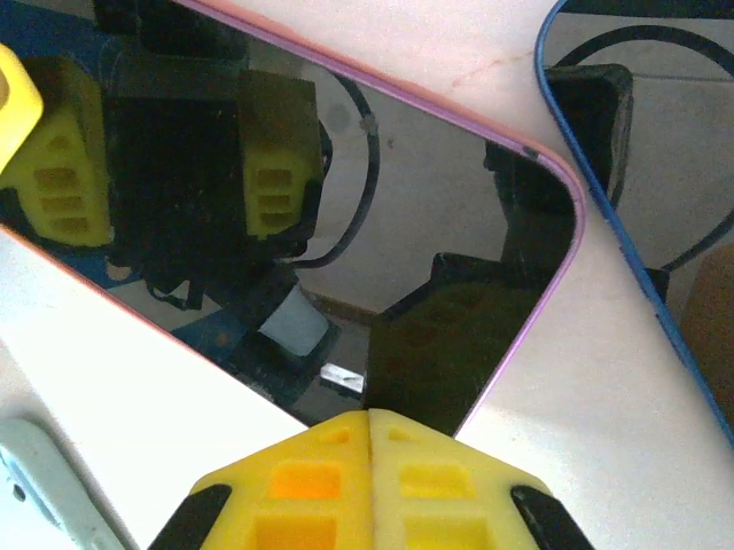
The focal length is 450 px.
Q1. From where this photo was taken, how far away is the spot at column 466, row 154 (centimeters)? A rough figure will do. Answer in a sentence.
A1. The spot at column 466, row 154 has a depth from the camera of 8 cm.

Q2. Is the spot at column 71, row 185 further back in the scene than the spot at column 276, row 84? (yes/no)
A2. Yes

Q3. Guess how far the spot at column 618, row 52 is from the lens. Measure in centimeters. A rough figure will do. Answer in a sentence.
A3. The z-distance from the camera to the spot at column 618, row 52 is 8 cm.

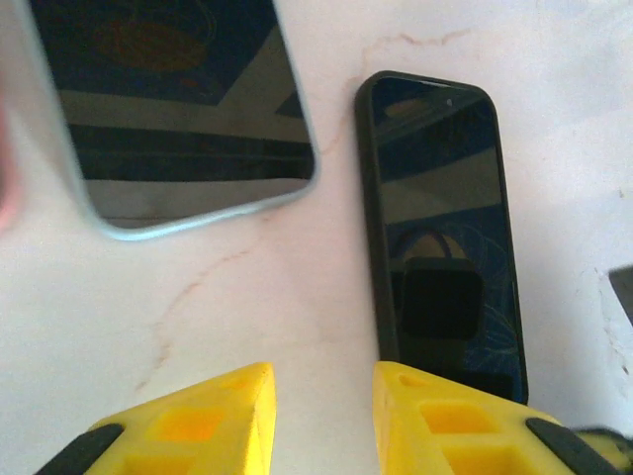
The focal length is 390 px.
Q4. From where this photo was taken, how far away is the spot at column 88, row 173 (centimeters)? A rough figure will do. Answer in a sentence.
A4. The spot at column 88, row 173 has a depth from the camera of 10 cm.

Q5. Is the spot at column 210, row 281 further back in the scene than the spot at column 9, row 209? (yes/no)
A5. Yes

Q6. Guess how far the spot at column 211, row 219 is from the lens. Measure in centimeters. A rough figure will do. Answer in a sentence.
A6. The z-distance from the camera to the spot at column 211, row 219 is 12 cm.

